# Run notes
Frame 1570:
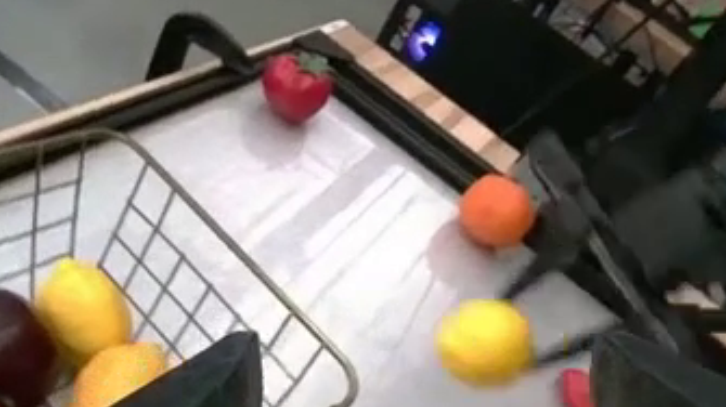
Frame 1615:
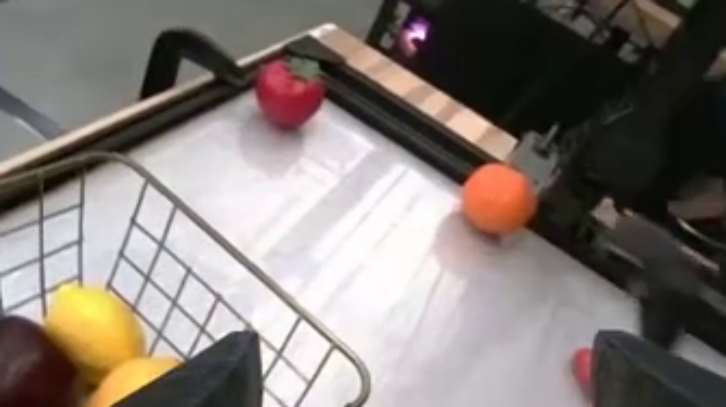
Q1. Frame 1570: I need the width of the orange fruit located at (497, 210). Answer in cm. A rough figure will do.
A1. 8

